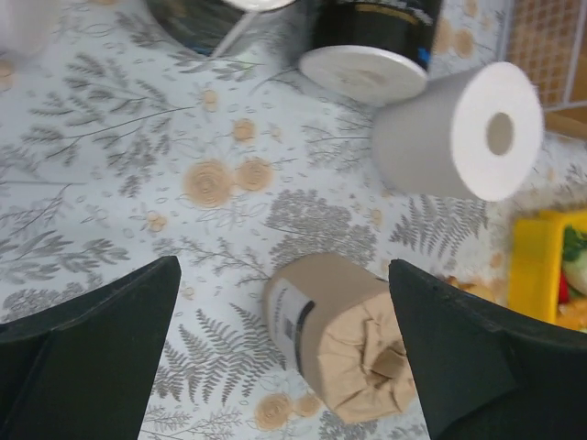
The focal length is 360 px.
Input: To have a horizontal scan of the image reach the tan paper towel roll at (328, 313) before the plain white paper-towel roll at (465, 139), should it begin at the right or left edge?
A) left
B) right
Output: A)
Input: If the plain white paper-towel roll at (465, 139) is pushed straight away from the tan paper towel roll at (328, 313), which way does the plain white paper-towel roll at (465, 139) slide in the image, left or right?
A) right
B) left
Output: A)
